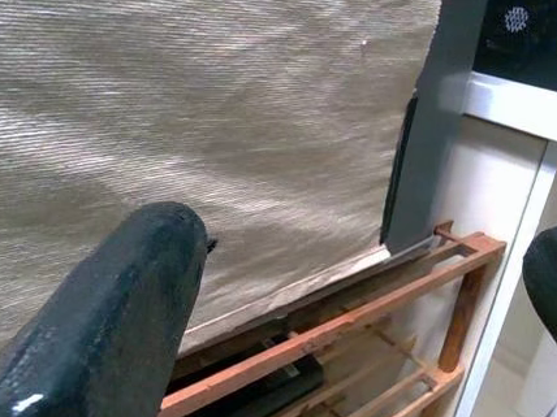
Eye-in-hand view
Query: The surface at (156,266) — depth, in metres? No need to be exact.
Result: 0.08
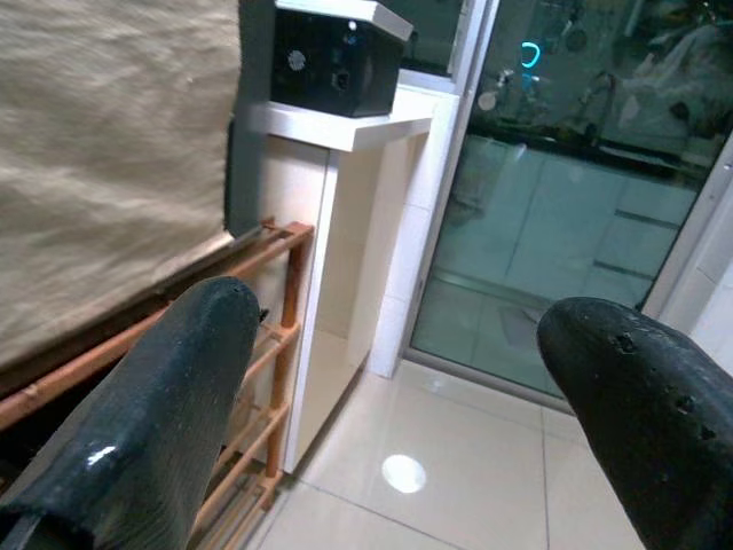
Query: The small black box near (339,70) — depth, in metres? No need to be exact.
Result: 0.68
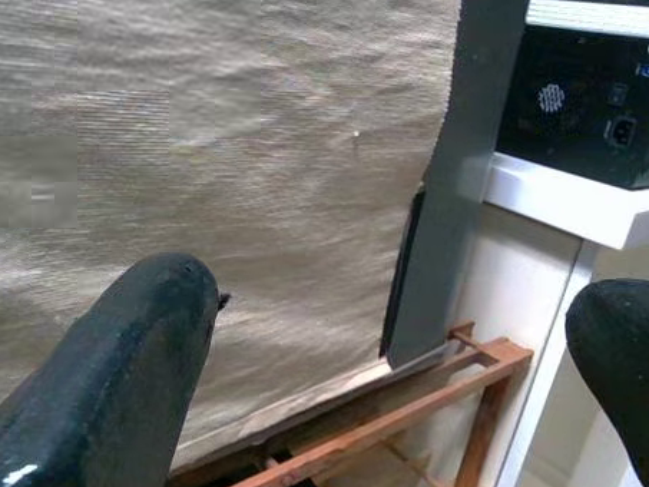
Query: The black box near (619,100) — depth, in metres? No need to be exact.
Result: 0.54
